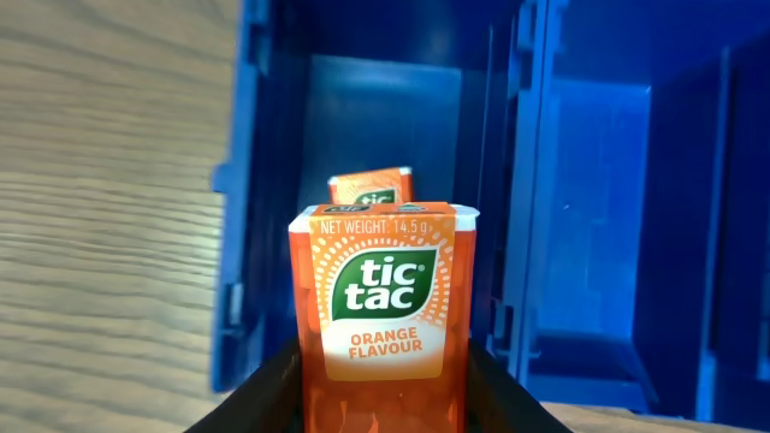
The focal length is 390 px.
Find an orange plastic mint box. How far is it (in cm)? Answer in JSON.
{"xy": [380, 254], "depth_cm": 7.9}
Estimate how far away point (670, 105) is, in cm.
19.5
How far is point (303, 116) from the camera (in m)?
0.198
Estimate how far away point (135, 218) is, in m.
0.208
